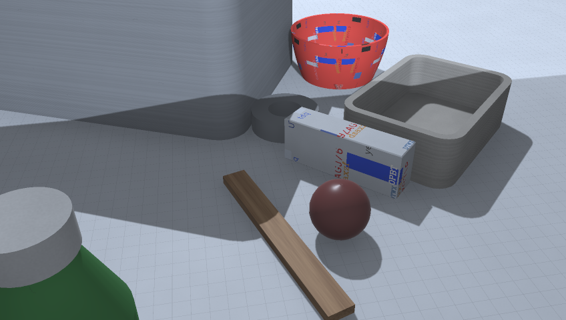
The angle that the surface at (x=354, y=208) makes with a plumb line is 38 degrees.
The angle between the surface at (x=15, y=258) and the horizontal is 90 degrees.
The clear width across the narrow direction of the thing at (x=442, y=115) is 91mm.
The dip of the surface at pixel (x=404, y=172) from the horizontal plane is 90 degrees.
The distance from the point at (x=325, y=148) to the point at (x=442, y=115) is 148mm.
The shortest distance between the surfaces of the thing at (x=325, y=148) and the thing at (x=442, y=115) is 4mm.
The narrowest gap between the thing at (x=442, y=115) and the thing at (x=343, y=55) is 35mm.
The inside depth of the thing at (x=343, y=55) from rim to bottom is 51mm.
